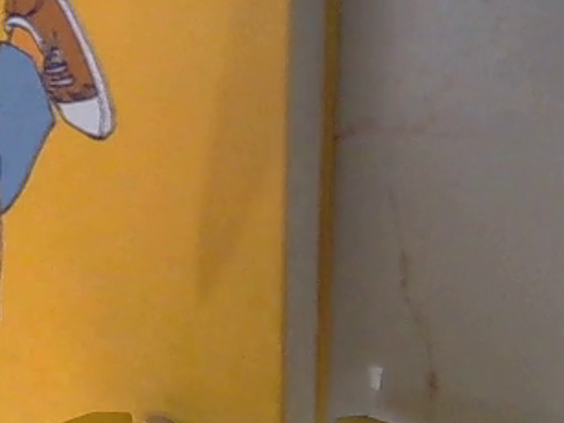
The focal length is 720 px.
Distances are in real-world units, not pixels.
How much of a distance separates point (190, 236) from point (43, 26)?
0.033m

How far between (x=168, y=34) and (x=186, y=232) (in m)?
0.024

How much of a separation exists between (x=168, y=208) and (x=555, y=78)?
0.047 m

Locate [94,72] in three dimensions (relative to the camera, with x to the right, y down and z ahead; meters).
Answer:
(-0.023, -0.017, 0.088)

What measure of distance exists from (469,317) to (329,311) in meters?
0.018

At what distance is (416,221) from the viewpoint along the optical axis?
0.091 metres

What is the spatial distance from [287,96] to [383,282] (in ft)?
0.101

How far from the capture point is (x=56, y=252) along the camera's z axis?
100 mm

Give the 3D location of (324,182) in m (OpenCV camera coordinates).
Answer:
(0.005, -0.004, 0.091)

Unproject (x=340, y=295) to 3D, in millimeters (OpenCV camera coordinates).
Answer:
(8, 11, 99)

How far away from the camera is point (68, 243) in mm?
98

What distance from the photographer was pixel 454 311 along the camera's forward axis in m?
0.093

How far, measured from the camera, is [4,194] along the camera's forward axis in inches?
4.00

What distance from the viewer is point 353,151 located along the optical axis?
0.092 m

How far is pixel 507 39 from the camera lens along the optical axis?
0.081m

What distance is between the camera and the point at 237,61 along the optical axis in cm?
7.8

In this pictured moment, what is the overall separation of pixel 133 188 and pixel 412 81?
37mm

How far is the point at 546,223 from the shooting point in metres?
0.085
